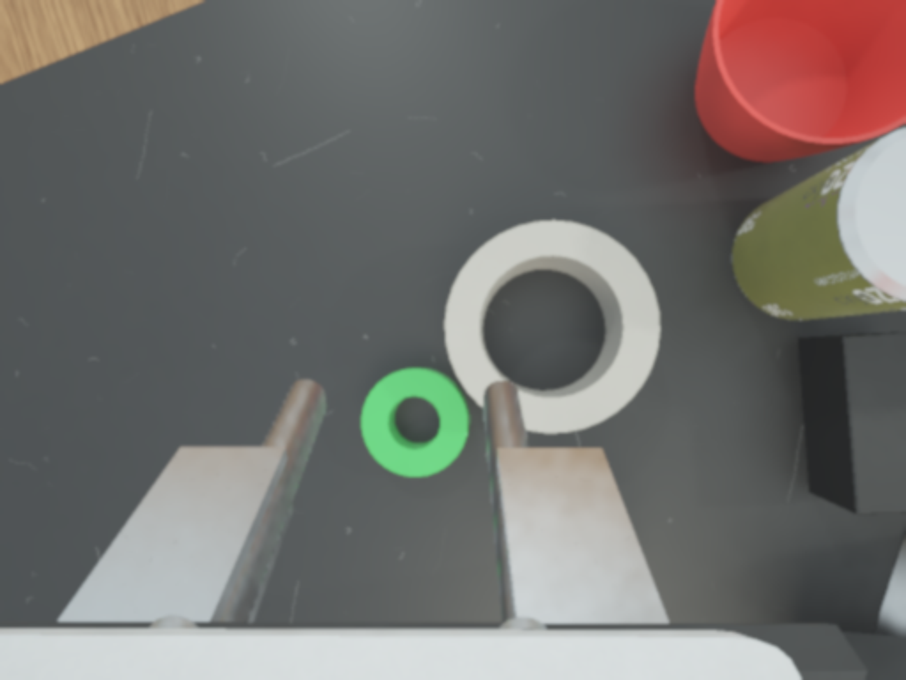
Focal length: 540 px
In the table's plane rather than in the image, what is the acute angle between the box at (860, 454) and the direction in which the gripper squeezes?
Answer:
86 deg
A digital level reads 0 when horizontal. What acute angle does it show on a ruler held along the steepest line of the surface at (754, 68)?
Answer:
0 deg
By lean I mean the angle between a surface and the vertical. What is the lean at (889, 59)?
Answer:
13 deg
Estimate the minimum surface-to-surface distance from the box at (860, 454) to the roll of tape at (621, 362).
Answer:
9.3 centimeters
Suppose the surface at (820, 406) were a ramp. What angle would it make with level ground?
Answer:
90 deg
